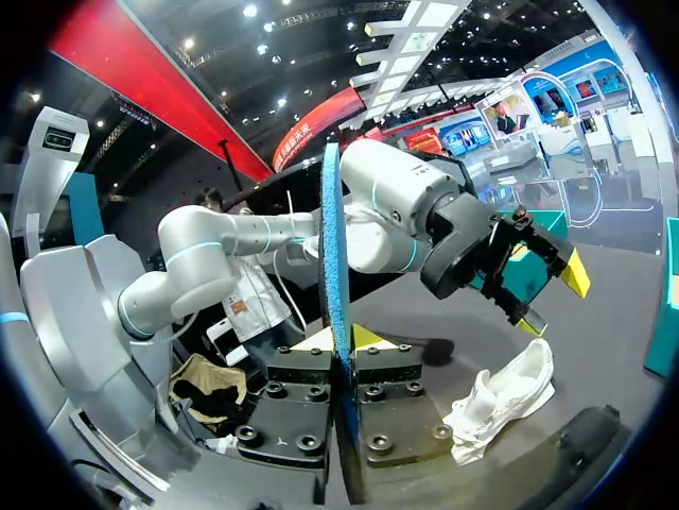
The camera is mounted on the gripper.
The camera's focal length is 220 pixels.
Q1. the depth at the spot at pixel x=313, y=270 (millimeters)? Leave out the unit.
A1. 2717

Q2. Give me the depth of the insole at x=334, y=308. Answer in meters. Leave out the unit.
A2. 0.092

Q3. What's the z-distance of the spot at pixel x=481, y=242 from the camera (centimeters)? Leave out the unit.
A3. 18.2

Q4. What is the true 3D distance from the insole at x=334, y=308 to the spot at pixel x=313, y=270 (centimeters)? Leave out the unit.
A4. 266.6

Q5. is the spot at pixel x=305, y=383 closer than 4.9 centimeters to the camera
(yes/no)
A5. No

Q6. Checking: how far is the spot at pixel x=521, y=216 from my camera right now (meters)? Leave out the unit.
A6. 0.153

